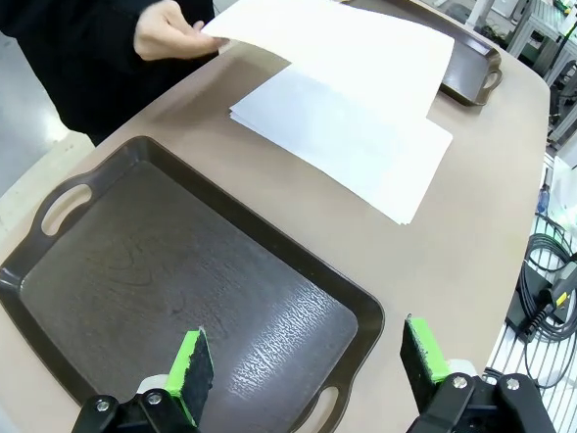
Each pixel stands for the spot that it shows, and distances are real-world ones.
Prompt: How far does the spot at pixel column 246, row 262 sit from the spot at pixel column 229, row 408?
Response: ~161 millimetres

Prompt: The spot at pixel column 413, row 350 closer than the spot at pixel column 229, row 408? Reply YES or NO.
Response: YES

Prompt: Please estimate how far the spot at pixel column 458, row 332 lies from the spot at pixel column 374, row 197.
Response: ~207 millimetres

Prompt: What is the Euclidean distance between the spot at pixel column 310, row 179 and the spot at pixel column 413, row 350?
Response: ~362 millimetres

